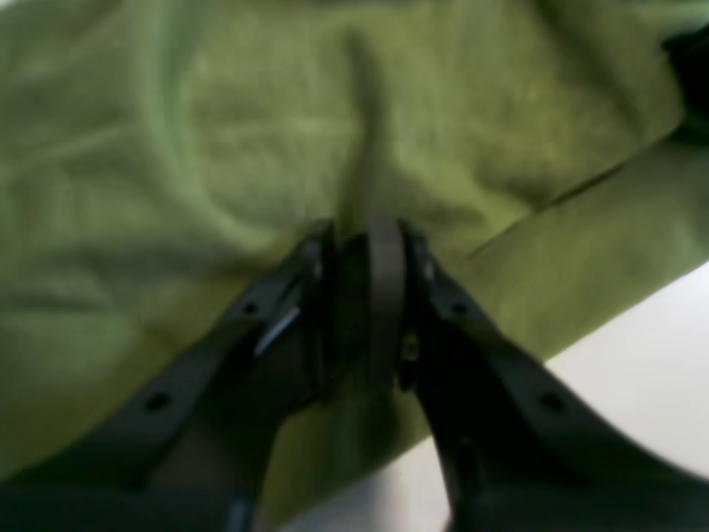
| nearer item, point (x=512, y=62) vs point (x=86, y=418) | point (x=86, y=418) |
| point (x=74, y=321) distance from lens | 11.7 centimetres |
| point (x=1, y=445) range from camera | 11.2 centimetres |
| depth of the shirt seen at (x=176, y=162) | 12.3 centimetres |
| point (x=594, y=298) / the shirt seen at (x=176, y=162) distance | 14.5 centimetres |
